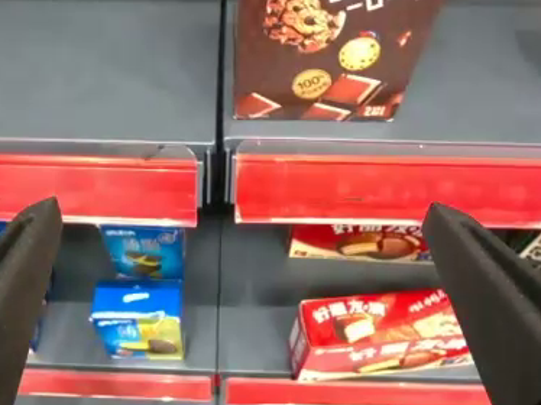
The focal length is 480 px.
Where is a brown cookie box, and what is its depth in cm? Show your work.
Position in the image: (339, 42)
Endpoints: (235, 45), (423, 45)
Apparent size = 423 - 235 = 188 px
True size ≈ 9.0 cm
Distance from the camera = focal length · true size / apparent size = 480 · 9.0 / 188 = 23.0 cm
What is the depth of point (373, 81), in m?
0.245
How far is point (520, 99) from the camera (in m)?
0.275
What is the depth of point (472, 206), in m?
0.268
